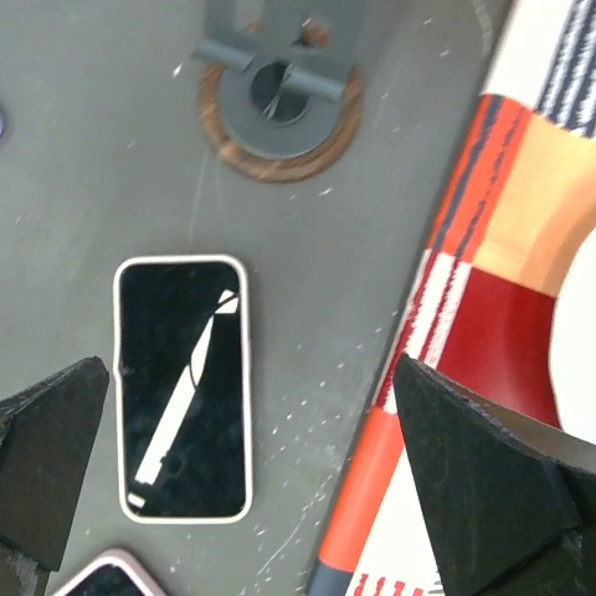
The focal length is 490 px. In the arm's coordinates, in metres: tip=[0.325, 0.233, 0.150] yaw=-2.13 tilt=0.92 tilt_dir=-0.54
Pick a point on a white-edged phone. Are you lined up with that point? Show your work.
White-edged phone: at (114, 574)
Where the gripper would land if lowered vertically: (259, 347)
Error right in the picture ≈ -0.082 m
Error up in the picture ≈ -0.129 m
Picture right, in the arm's axes = (cos(yaw), sin(yaw)) = (cos(-2.13), sin(-2.13)) = (-0.531, -0.848)
Picture up, in the arm's axes = (-sin(yaw), cos(yaw)) = (0.848, -0.531)
Move = error right * picture right + error up * picture up = -0.082 * (-0.531, -0.848) + (-0.129) * (0.848, -0.531) = (-0.066, 0.138) m
New position = tip + move = (0.325, 0.233) + (-0.066, 0.138) = (0.259, 0.371) m
Distance to move = sqrt((-0.066)^2 + 0.138^2) = 0.153 m
Lined up (within 0.02 m)? 0.153 >= 0.02, so no
